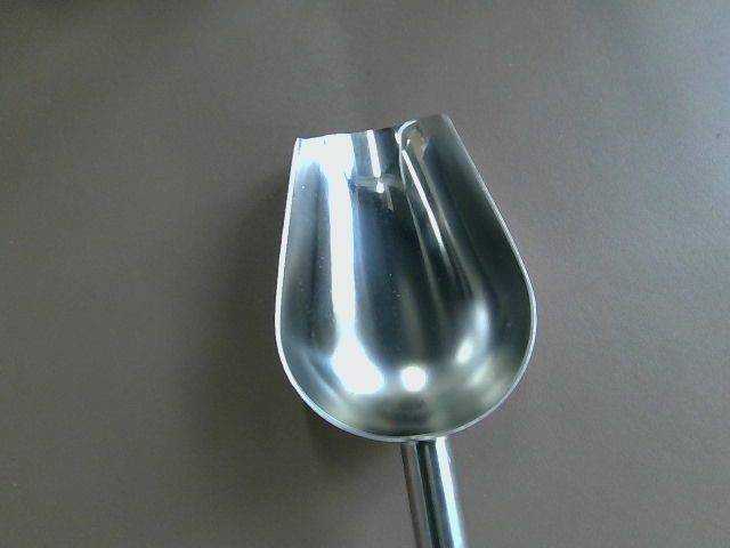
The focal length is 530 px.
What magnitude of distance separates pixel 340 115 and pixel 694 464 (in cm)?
22.1

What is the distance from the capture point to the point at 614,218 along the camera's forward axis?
9.49 inches

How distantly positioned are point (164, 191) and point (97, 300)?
62 millimetres

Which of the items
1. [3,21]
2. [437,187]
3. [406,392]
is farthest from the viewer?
[3,21]

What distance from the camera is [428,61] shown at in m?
0.264

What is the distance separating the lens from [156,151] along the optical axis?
26.6cm

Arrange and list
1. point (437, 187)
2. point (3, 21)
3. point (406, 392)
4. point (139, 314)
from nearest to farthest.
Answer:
point (406, 392)
point (437, 187)
point (139, 314)
point (3, 21)

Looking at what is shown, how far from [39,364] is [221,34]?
188mm

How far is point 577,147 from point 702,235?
0.067m

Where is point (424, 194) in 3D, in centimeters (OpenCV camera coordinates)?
(2.5, -3.3, 22.5)

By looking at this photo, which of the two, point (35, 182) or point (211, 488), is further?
point (35, 182)

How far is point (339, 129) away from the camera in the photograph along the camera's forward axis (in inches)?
10.25

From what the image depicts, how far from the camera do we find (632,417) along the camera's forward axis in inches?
8.83

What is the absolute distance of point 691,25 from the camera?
0.256 m

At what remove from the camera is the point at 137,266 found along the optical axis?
25.6cm

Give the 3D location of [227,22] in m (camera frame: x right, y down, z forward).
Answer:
(-0.073, -0.132, 0.277)

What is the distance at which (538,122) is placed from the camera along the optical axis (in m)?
0.253

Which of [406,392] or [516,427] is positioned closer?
[406,392]

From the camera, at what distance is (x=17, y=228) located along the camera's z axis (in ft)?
0.868

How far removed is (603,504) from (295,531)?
0.130 metres

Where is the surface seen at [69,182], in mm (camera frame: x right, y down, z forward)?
(-151, -46, 267)

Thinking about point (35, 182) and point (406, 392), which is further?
point (35, 182)

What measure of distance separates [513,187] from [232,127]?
0.142 m
